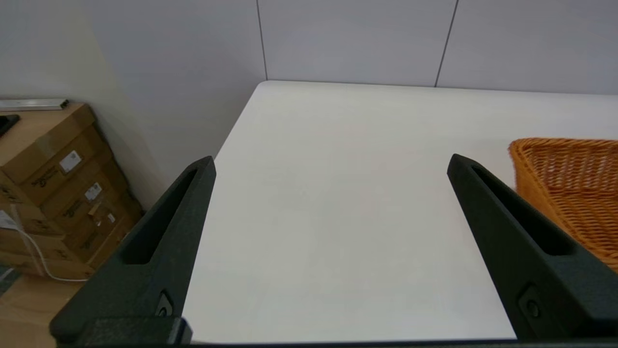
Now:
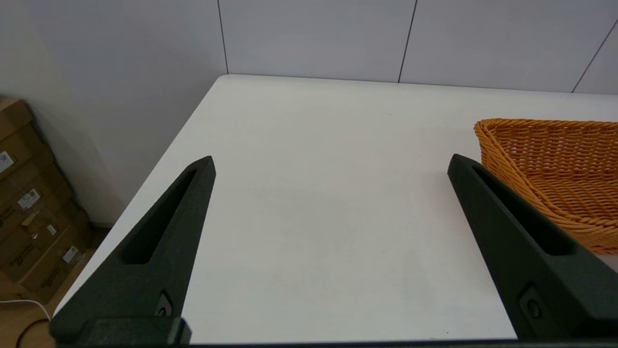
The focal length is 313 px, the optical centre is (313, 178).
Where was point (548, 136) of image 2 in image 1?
[590, 155]
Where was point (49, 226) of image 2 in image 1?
[109, 215]
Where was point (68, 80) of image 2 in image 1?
[125, 87]
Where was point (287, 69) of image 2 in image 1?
[324, 75]
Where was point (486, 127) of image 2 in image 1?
[521, 148]
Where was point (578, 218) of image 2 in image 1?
[609, 253]
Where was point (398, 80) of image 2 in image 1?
[435, 84]
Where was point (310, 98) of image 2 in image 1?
[345, 106]
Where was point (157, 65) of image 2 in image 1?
[202, 73]
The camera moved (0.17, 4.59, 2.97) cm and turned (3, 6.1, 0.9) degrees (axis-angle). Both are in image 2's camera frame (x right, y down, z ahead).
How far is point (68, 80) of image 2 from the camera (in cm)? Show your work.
Match in image 1: (125, 87)
Lens distortion: small
Corrected for the turn = (125, 87) rotated by (-3, -6.1, -0.9) degrees = (78, 102)
Disparity in y = 102 − 80 = 22 px
Pixels from centre = 102 − 178 = -76 px
Depth = (focal length × move down − pixels from centre × move ahead) / disparity = (313 × 4.59 − (-76) × 2.97) / 22 = (1436.67 − (-225.72)) / 22 = 1662.39 / 22 = 75.6 cm
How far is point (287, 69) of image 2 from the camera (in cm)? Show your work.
Match in image 1: (324, 75)
Lens distortion: small
Corrected for the turn = (324, 75) rotated by (-3, -6.1, -0.9) degrees = (289, 93)
Disparity in y = 93 − 69 = 24 px
Pixels from centre = 93 − 178 = -85 px
Depth = (focal length × move down − pixels from centre × move ahead) / disparity = (313 × 4.59 − (-85) × 2.97) / 24 = (1436.67 − (-252.45)) / 24 = 1689.12 / 24 = 70.4 cm
